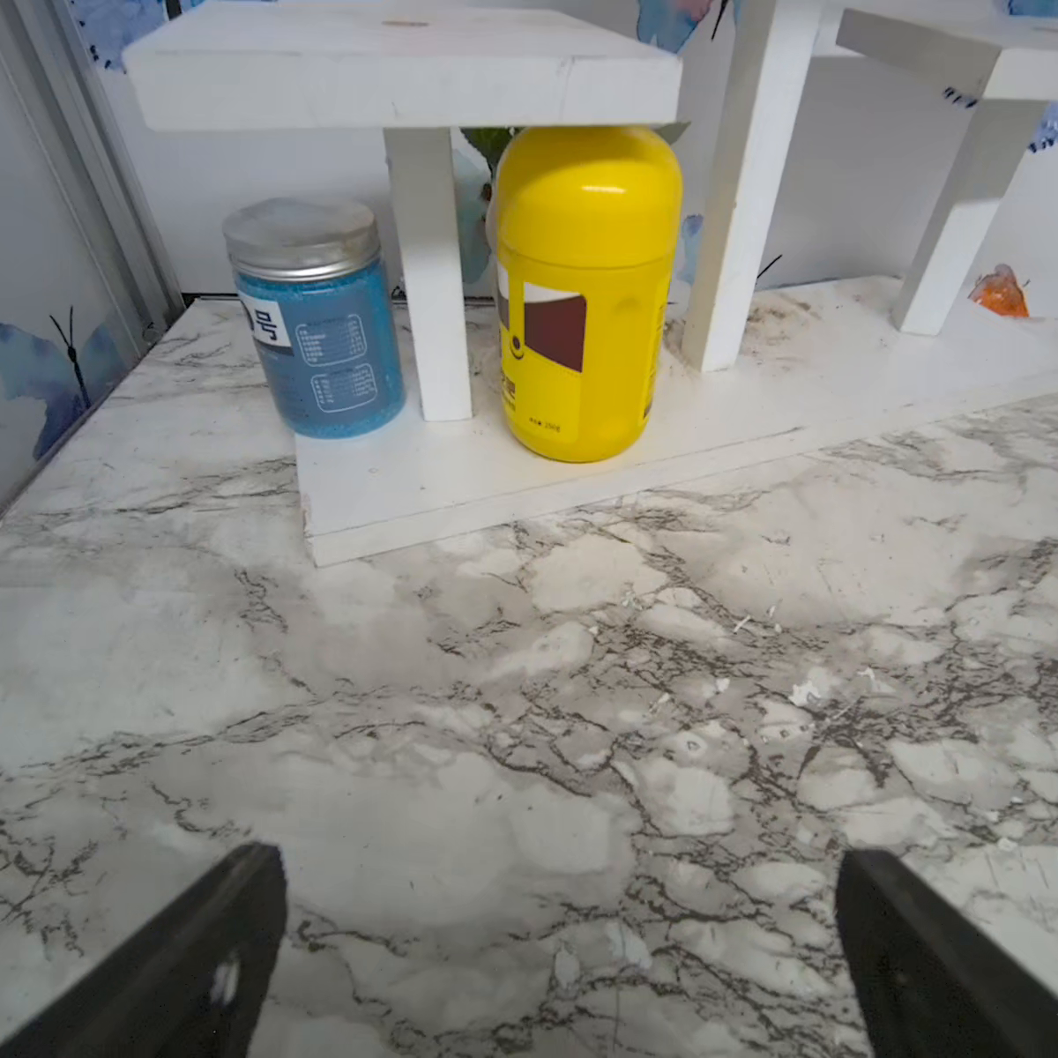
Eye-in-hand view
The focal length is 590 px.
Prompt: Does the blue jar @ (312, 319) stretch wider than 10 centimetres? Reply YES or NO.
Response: NO

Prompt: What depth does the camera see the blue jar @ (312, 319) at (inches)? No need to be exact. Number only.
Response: 10

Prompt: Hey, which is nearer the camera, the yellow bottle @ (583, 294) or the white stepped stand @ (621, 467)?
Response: yellow bottle

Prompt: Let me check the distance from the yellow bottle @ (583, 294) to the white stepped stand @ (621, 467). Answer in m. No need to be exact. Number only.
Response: 0.08

